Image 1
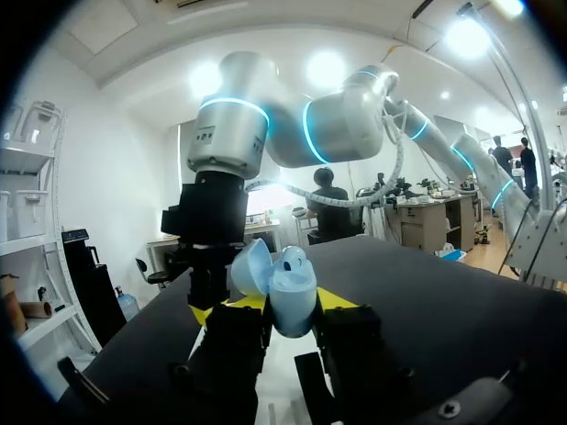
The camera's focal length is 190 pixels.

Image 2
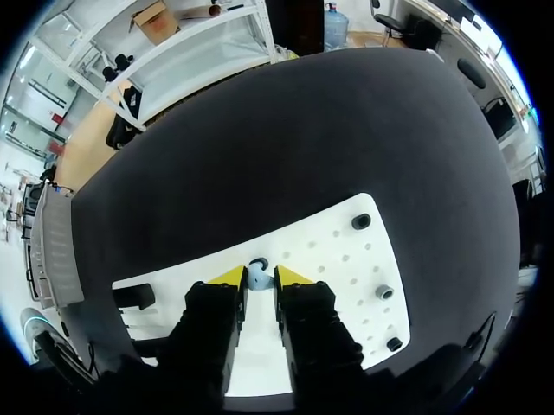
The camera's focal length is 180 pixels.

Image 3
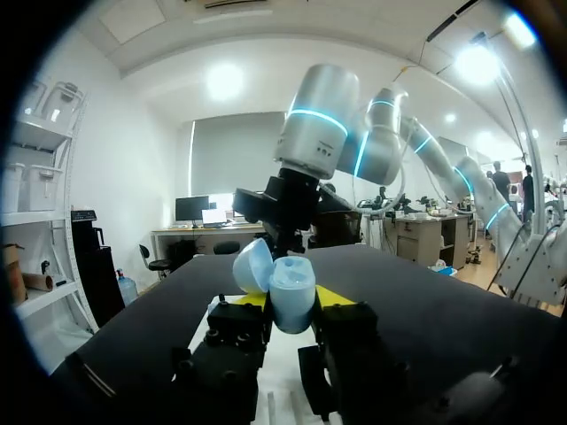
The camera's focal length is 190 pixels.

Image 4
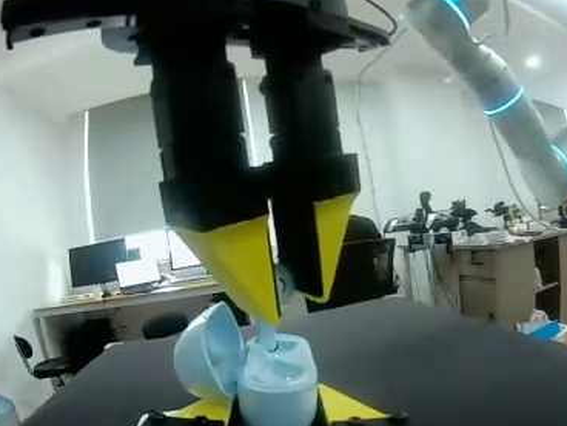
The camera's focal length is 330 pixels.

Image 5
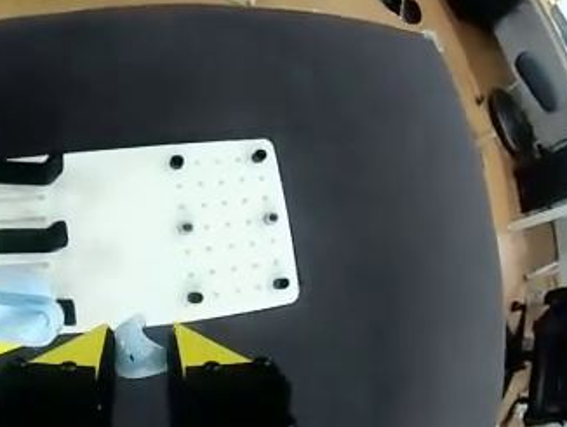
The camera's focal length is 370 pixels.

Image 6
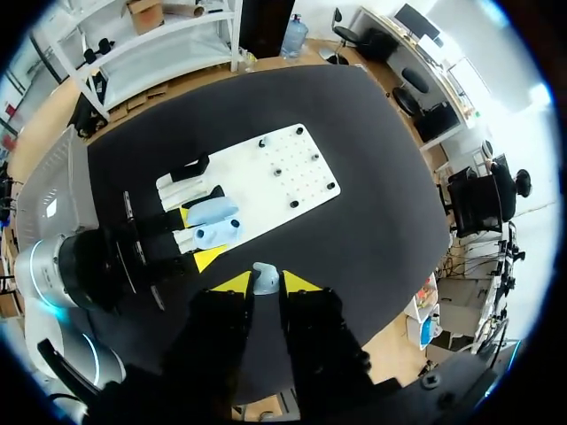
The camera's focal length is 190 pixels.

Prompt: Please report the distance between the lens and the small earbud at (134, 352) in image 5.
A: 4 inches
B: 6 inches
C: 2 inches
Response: A: 4 inches

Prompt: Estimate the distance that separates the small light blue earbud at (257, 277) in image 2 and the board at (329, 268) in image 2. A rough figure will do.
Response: 2 inches

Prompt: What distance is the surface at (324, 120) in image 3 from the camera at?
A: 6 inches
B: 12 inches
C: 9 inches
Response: C: 9 inches

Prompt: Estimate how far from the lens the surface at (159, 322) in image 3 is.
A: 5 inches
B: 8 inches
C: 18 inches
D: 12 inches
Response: B: 8 inches

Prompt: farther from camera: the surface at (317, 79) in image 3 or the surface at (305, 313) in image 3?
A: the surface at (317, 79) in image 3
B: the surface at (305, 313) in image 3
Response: A: the surface at (317, 79) in image 3

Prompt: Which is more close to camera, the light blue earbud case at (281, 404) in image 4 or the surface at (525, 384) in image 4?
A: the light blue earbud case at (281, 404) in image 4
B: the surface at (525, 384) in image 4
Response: A: the light blue earbud case at (281, 404) in image 4

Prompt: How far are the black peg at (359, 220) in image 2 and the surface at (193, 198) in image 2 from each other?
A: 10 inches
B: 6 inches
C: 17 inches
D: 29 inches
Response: B: 6 inches

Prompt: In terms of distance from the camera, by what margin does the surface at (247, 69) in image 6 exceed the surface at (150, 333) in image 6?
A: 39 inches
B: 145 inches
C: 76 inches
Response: A: 39 inches

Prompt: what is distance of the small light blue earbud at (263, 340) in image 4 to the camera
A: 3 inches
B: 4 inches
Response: B: 4 inches

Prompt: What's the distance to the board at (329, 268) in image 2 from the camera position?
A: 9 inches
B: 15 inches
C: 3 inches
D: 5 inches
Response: D: 5 inches

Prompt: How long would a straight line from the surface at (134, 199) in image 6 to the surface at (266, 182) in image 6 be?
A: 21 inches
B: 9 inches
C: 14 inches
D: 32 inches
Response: B: 9 inches

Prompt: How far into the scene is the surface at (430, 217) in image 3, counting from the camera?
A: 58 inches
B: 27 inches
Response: A: 58 inches

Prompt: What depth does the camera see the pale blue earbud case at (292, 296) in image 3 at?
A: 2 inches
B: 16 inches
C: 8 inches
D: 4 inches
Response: D: 4 inches

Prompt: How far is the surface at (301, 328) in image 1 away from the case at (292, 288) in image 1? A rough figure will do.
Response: 1 inch

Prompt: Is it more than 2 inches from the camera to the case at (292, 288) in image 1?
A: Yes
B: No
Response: A: Yes

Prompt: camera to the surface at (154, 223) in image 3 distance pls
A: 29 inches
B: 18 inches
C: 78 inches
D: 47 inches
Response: C: 78 inches

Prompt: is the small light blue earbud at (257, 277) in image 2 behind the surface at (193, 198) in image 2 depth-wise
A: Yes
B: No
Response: B: No

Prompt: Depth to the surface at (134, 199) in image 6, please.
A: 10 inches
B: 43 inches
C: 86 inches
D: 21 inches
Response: A: 10 inches

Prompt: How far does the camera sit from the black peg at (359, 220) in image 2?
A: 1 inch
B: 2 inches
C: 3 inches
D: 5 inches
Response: D: 5 inches

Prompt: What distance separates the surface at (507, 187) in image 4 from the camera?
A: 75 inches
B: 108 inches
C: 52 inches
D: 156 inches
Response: B: 108 inches

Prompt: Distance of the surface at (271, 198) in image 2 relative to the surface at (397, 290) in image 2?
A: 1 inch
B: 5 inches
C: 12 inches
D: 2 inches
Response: B: 5 inches

